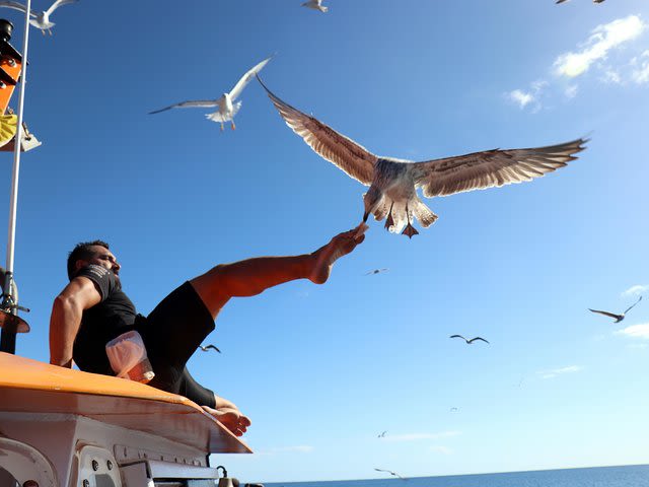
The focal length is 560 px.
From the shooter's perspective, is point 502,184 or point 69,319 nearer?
point 69,319

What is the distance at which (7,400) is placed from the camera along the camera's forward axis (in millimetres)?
2149

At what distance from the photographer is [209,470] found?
4844mm

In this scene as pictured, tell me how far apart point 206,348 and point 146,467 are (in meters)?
12.8

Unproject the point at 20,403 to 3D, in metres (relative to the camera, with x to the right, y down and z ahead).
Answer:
(-1.20, 0.63, 2.23)

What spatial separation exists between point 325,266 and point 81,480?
1960 mm

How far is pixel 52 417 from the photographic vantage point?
2483mm

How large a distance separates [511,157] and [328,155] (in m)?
3.02

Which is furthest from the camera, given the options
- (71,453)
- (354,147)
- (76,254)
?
(354,147)

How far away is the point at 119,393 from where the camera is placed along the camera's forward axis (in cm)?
223

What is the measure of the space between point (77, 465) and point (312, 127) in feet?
26.6

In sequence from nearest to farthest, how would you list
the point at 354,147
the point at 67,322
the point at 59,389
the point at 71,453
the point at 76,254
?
1. the point at 59,389
2. the point at 71,453
3. the point at 67,322
4. the point at 76,254
5. the point at 354,147

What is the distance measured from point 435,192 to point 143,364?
6825 millimetres

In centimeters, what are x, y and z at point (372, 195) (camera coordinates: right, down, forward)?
(62, -62, 728)

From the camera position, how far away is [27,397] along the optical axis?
2.12 metres

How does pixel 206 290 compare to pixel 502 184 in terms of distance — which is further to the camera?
pixel 502 184

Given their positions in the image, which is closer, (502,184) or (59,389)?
(59,389)

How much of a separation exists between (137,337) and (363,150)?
6356mm

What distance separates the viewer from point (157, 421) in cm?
313

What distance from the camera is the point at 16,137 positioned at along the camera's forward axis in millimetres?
5208

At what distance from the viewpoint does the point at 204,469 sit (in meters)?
4.75

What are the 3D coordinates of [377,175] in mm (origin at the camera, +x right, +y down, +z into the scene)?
(743, -954, 7851)

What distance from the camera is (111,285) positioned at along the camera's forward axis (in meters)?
4.11
